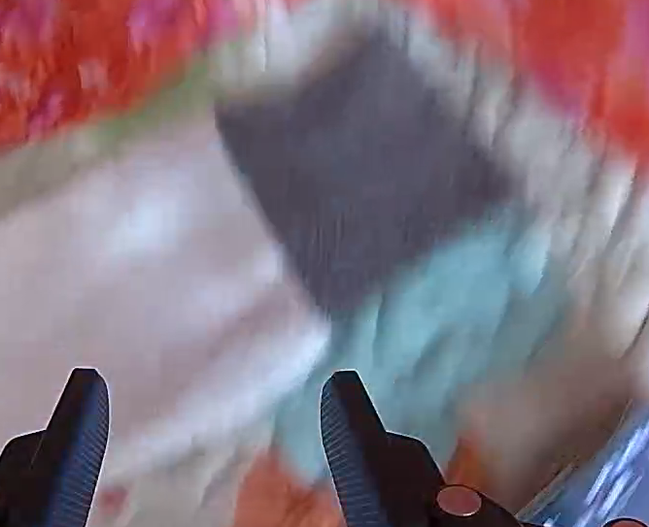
Query: Compute the depth of the cuff at [350, 182] in camera coordinates. A rough figure will do.
Result: ~186 mm
Query: Check whether the spot at pixel [157, 456] lies at a greater depth than the spot at pixel [186, 169]. Write 1 for yes and 0 for no.
Result: 0
Query: What is the depth value of the spot at pixel [249, 10]? A rough figure will do.
Result: ~214 mm
Query: So how far away from us is the spot at pixel [295, 415] in this picture? A rough figure will do.
Result: ~164 mm
Query: Estimate depth: the spot at pixel [104, 115]. A rough figure will do.
Result: ~219 mm
Query: Let me check the distance from the spot at pixel [186, 169] to the cuff at [350, 182]. A rough figure will do.
Result: ~58 mm
Query: Please estimate how far the spot at pixel [323, 312] lies from the spot at pixel [249, 10]. A rough figure will do.
Result: ~122 mm
